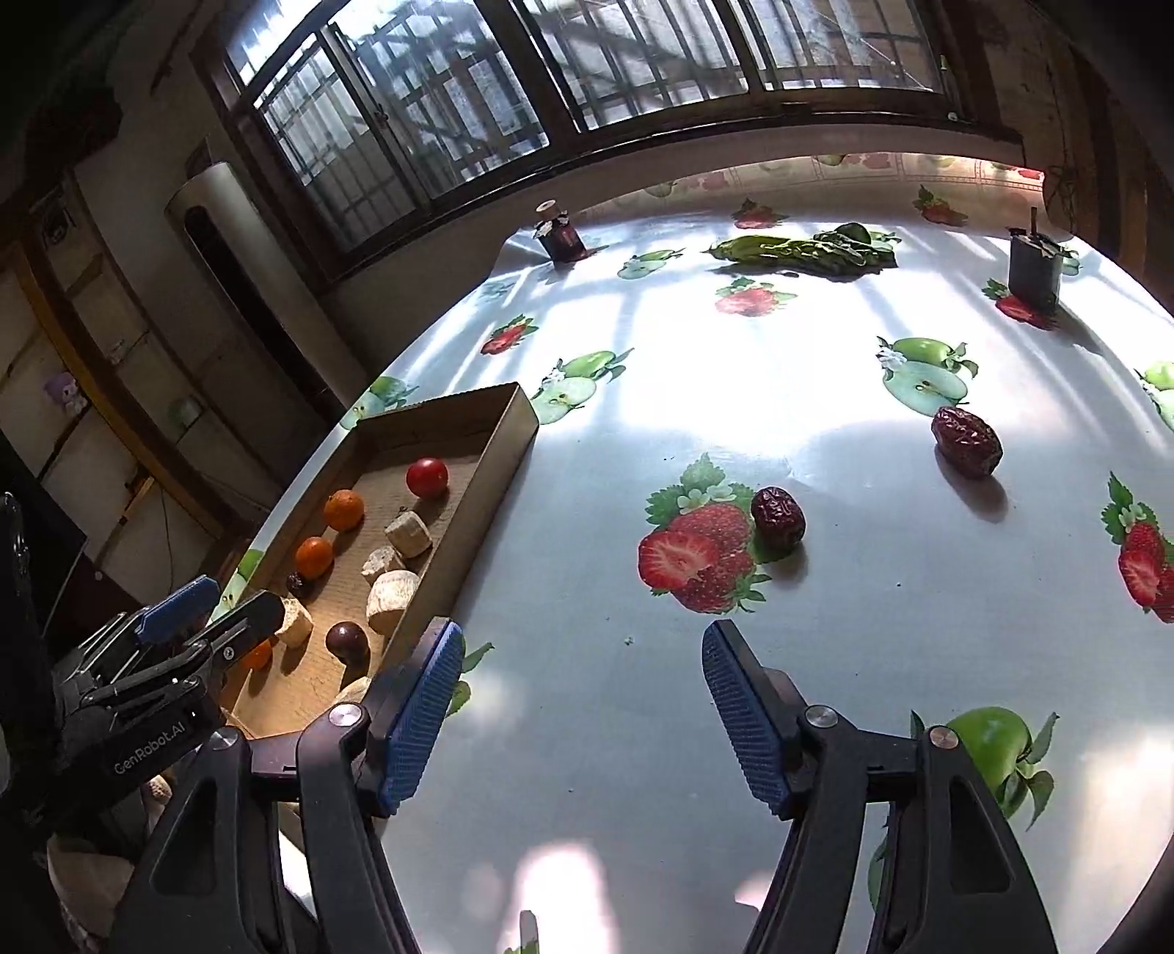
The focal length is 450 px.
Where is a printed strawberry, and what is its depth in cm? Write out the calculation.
Location: (670, 558)
Endpoints: (637, 560), (717, 560)
Span in pixels = 717 - 637 = 80 px
True span ≈ 3.9 cm
Depth = focal length × true span / span in pixels = 450 × 3.9 / 80 = 21.9 cm
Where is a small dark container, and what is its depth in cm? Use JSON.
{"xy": [556, 233], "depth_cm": 58.6}
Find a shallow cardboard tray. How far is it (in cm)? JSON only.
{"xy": [365, 465], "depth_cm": 40.5}
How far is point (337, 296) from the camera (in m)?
1.69
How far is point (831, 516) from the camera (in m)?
0.19
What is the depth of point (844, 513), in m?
0.19
